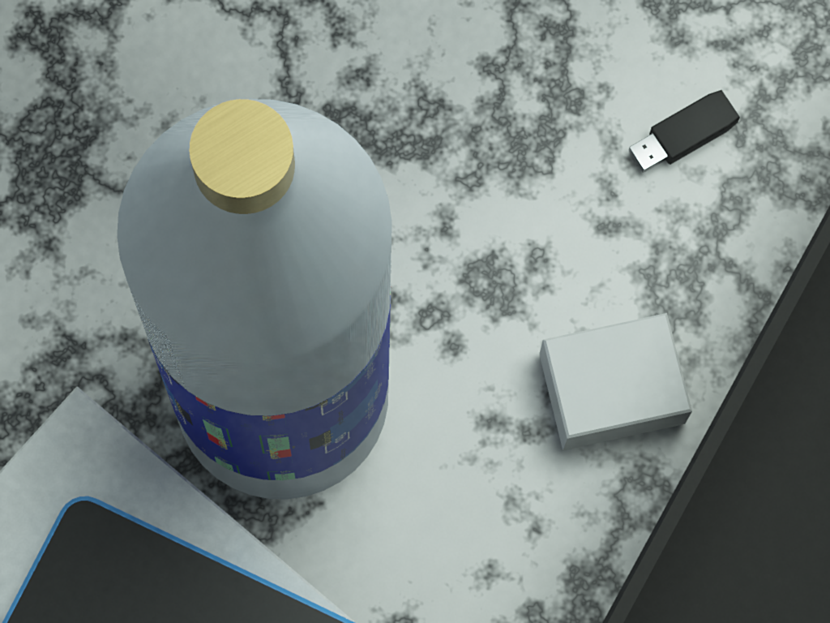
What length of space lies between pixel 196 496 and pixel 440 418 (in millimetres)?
123

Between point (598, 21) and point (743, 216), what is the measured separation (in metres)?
0.106

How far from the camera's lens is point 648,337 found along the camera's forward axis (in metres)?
0.978

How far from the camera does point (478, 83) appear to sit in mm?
1033

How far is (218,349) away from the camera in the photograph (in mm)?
758

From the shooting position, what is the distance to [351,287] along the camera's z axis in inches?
29.77

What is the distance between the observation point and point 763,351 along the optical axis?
0.880 meters

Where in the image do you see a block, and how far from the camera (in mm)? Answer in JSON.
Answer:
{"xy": [614, 381], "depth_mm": 973}

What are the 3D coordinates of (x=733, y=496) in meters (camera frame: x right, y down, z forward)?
(0.130, 0.076, 0.985)

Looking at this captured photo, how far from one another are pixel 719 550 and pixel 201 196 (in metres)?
0.351

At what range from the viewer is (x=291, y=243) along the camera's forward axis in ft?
2.387

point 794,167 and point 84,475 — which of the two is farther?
point 794,167

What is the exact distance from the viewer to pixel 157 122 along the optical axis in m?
1.026

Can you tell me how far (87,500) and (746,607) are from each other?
0.269 m

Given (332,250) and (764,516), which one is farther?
(764,516)

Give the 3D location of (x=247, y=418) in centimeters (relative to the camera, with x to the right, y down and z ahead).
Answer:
(-5.8, 3.7, 84.1)

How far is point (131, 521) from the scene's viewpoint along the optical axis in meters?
0.909
